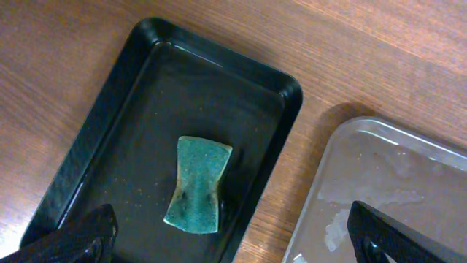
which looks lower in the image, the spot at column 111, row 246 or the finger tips the spot at column 111, row 246
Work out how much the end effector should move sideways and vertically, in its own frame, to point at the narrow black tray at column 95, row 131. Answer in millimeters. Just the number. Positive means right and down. (-148, 38)
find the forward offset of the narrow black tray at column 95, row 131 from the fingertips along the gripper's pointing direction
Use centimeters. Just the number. 15.4
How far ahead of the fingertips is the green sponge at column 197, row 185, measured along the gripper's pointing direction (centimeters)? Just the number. 11.9
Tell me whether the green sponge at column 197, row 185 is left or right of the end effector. left
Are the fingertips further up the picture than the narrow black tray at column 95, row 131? no
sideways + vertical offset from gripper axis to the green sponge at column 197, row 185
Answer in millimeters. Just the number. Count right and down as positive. (-36, 80)
